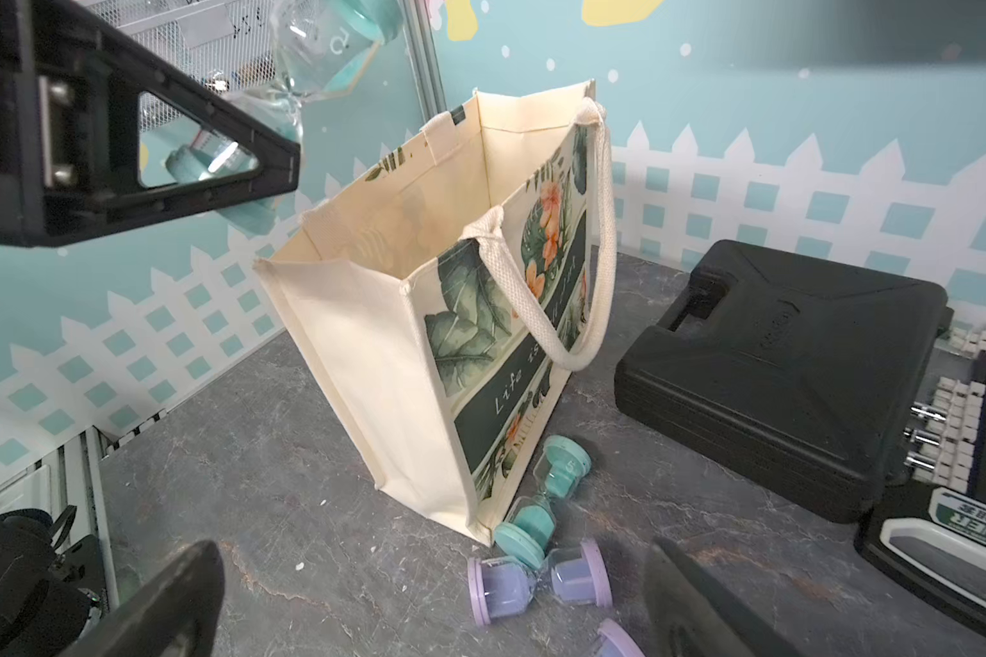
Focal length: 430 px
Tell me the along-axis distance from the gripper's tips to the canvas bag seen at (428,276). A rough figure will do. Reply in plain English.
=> Along the gripper's pointing direction, the canvas bag seen at (428,276) lies ahead of the fingertips by 6 in.
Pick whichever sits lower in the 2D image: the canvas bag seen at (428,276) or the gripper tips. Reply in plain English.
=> The gripper tips are lower in the 2D image.
